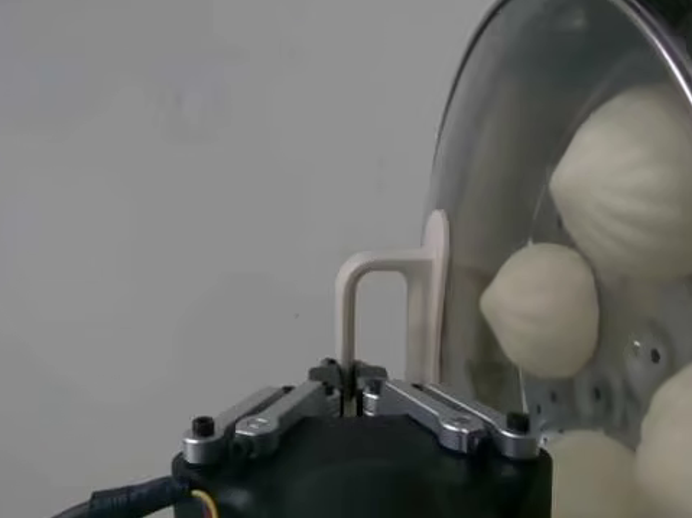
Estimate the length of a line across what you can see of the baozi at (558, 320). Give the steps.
Physical span ≈ 6.8 cm
Opposite edges: (503, 265), (591, 353)
Span in the image = √((591 − 503)² + (353 − 265)²) = 124 px
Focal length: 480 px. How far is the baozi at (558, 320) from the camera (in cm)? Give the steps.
Depth = focal length × physical span ÷ span in the image = 480 × 6.8 ÷ 124 = 26.3 cm
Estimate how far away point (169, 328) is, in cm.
53.1
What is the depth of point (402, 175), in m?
0.501
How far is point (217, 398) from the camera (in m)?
0.546
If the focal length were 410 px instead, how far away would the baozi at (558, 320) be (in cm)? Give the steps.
Depth = focal length × physical span ÷ span in the image = 410 × 6.8 ÷ 124 = 22.5 cm
